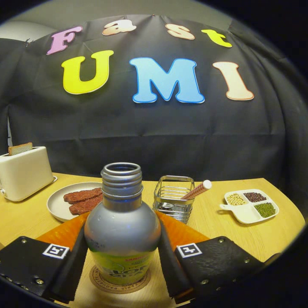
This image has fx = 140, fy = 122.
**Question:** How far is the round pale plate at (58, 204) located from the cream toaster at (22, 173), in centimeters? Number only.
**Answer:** 18.2

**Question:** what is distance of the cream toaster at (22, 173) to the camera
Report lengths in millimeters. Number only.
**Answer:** 287

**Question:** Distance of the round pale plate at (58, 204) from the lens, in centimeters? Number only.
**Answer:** 27.7

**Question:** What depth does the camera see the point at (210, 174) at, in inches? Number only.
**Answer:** 23.5

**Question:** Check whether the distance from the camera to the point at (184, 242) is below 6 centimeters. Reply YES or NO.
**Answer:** NO

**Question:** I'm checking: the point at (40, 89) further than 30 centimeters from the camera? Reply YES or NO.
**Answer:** YES

